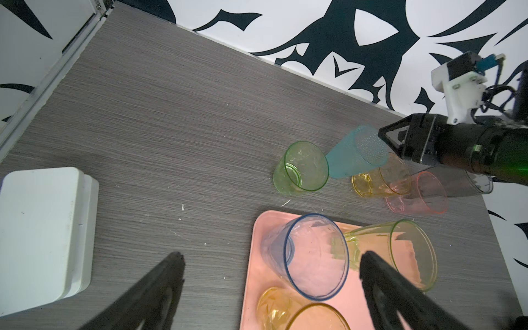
Camera-to-pink tray seen at (349, 301) range? A rough figure will do. Spell it out.
Answer:
thirty-four centimetres
I need to point straight at the pink tray seen at (349, 301). How much left/right, how much up/down? A rough figure will do. Spell it out.
Answer:
right by fifteen centimetres / down by twenty-nine centimetres
